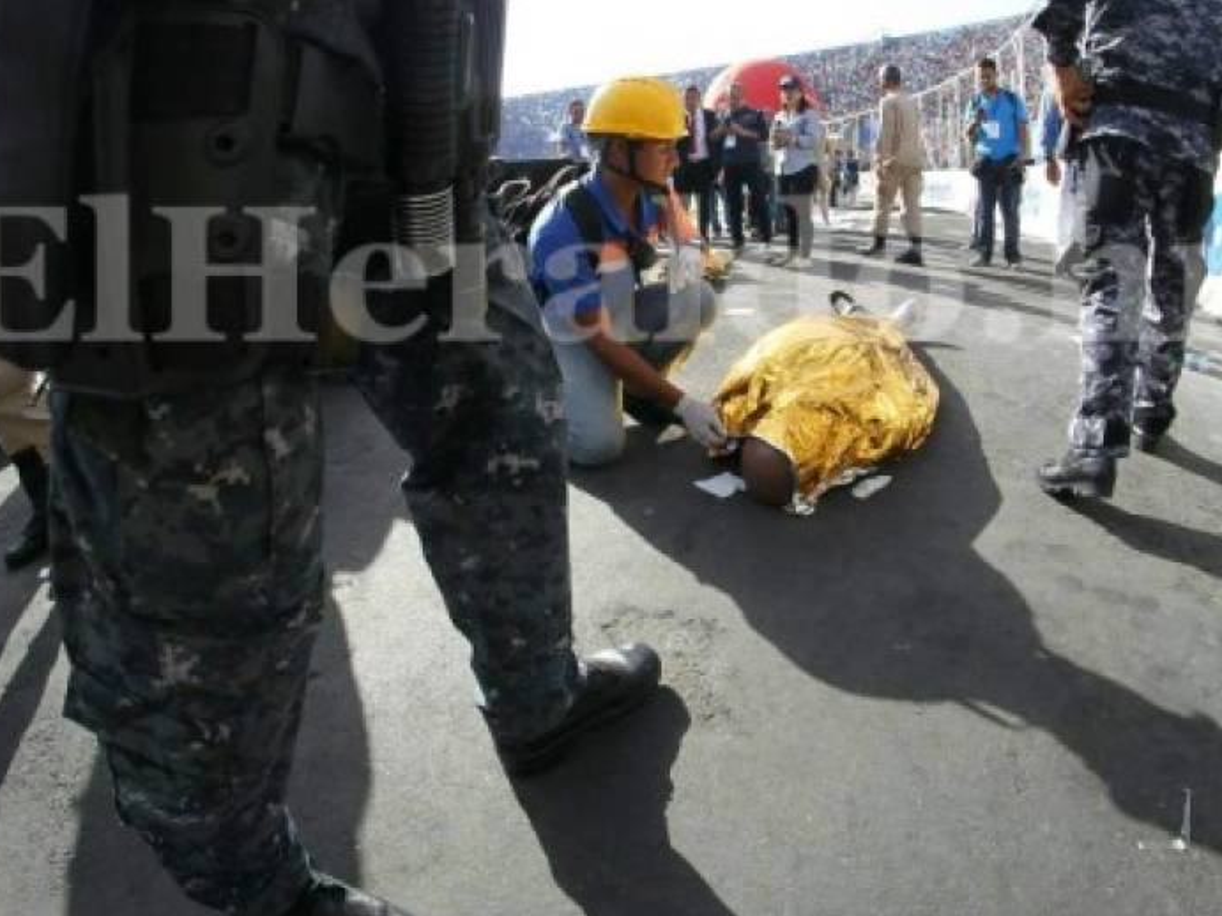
Tell me how far into the scene the black cargo pant at pixel (253, 573) sits, measured from the camera. Answer: Relative to the camera, the black cargo pant at pixel (253, 573) sits at a depth of 3.9 feet.
Estimate the camera's range to the police officer in camouflage uniform at pixel (1145, 144). Answer: The camera is separated from the police officer in camouflage uniform at pixel (1145, 144) by 7.5 feet.
How far away from the viewer does the spot at (1040, 755) sit? Answer: The distance between the lens and the spot at (1040, 755) is 5.3 feet.
What's the length of the vector from the yellow hard hat at pixel (635, 108) to the police officer in camouflage uniform at pixel (1145, 144)? Answer: Going straight from the yellow hard hat at pixel (635, 108) to the police officer in camouflage uniform at pixel (1145, 144) covers 3.9 feet.
Work out how far the spot at (80, 791) is from the camera's viewpoint. Answer: The distance from the camera to the spot at (80, 791) is 5.7 feet.
